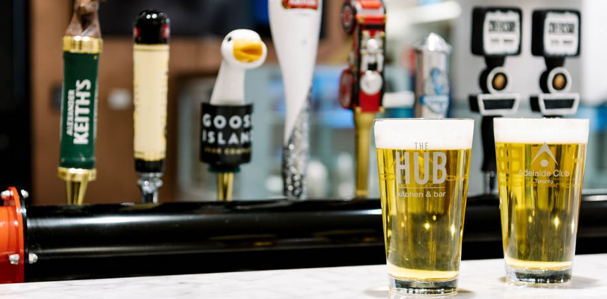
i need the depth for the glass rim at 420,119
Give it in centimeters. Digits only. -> 98.8
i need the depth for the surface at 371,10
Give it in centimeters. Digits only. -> 139.5
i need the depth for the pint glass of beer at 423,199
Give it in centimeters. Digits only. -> 97.8
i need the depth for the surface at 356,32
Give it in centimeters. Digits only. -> 140.1
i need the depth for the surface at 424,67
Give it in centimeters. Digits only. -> 140.9
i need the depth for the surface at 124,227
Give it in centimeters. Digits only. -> 115.0
